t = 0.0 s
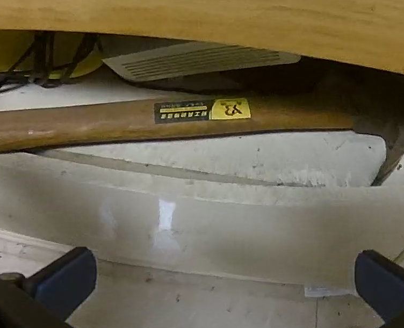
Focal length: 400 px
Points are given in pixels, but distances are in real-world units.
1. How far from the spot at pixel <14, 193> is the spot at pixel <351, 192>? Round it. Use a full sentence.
Between the spot at pixel <351, 192> and the spot at pixel <14, 193>, the distance is 25cm.
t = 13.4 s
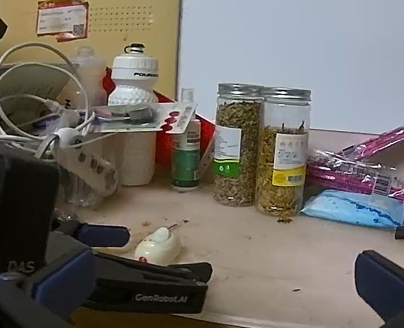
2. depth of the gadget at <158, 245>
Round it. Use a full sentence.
The image puts the gadget at <158, 245> at a depth of 33cm.
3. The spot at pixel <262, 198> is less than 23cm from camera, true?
Nope.
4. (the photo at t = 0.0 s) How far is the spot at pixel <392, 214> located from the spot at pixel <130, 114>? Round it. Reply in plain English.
Straight-line distance, the spot at pixel <392, 214> to the spot at pixel <130, 114>: 19cm.
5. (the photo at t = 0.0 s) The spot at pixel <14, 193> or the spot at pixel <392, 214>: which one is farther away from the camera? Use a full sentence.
Given the spot at pixel <14, 193> and the spot at pixel <392, 214>, the farther one from the lens is the spot at pixel <14, 193>.
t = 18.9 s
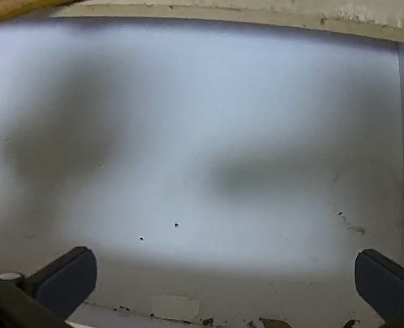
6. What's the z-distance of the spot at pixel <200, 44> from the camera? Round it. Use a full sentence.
From where the picture was taken, the spot at pixel <200, 44> is about 32cm away.
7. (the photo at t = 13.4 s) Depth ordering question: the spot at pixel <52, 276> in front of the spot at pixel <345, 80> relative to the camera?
Yep.
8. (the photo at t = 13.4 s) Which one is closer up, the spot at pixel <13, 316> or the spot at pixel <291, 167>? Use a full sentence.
Weighing the spot at pixel <13, 316> against the spot at pixel <291, 167> for camera distance, the nearer is the spot at pixel <13, 316>.
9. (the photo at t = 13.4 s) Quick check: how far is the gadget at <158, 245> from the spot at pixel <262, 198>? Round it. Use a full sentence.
The spot at pixel <262, 198> lies at a distance from the gadget at <158, 245> of about 18cm.
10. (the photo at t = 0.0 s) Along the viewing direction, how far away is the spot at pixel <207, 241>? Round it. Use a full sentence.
From the lens, the spot at pixel <207, 241> is about 30cm away.
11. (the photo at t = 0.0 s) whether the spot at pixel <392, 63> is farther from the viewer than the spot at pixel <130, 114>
Nope.
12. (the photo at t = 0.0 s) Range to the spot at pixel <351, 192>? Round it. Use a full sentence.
The estimated depth of the spot at pixel <351, 192> from the camera is 24cm.
